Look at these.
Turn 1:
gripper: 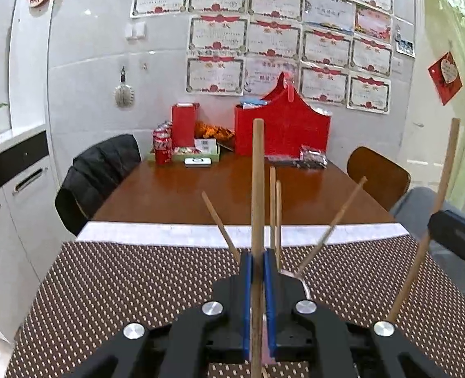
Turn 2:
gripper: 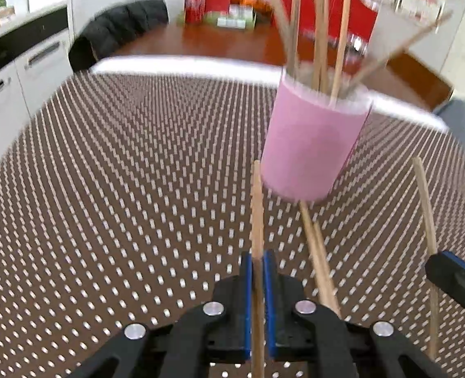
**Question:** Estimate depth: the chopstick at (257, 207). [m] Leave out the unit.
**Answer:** 0.143

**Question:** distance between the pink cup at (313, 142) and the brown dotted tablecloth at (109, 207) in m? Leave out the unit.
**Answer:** 0.182

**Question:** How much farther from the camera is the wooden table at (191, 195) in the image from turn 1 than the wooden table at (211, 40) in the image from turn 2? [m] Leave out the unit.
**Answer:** 0.134

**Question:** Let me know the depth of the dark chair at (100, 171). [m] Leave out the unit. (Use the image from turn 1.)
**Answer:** 0.765

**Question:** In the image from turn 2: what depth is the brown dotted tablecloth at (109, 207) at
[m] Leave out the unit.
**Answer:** 0.205

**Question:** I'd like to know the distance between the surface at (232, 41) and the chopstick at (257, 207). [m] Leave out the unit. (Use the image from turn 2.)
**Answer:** 0.585

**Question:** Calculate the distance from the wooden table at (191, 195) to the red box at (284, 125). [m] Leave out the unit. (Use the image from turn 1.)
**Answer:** 0.537

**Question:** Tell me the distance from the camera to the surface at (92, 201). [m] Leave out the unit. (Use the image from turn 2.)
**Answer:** 0.207

